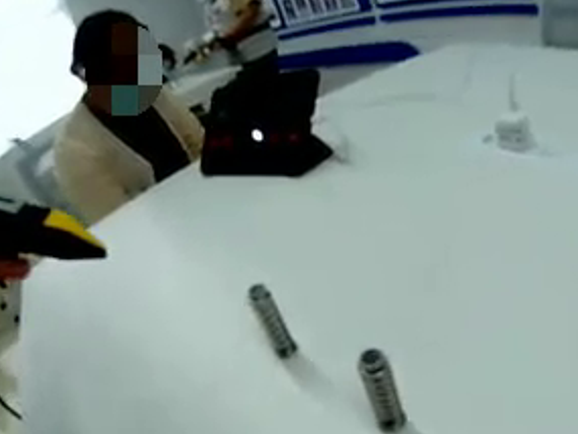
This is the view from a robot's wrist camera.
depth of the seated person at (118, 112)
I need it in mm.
That's 899 mm.

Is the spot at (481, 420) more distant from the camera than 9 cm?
yes

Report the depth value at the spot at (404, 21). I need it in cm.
It's roughly 250.8 cm from the lens.

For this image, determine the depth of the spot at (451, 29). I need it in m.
Approximately 2.253 m.

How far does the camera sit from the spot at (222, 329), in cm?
About 33.2 cm from the camera.

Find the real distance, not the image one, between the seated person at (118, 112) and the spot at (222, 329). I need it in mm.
Roughly 738 mm in a straight line.

